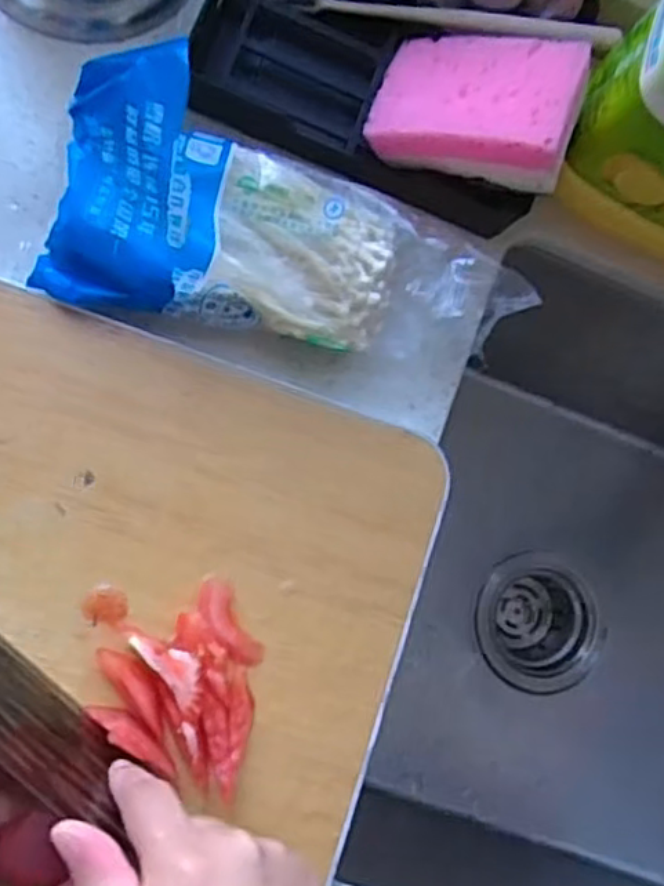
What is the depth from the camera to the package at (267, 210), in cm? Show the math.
Edges: (67, 183), (540, 299)
True size across the view ≈ 22.5 cm
Apparent size = sqrt((540 - 67)^2 + (299 - 183)^2) = 487 px
Focal length ≈ 870 px
Depth = focal length * true size / apparent size = 870 * 22.5 / 487 = 40.2 cm
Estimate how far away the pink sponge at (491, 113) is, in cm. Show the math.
Edges: (368, 113), (579, 113)
True size across the view ≈ 10.0 cm
Apparent size = 579 - 368 = 211 px
Depth = focal length * true size / apparent size = 870 * 10.0 / 211 = 41.2 cm
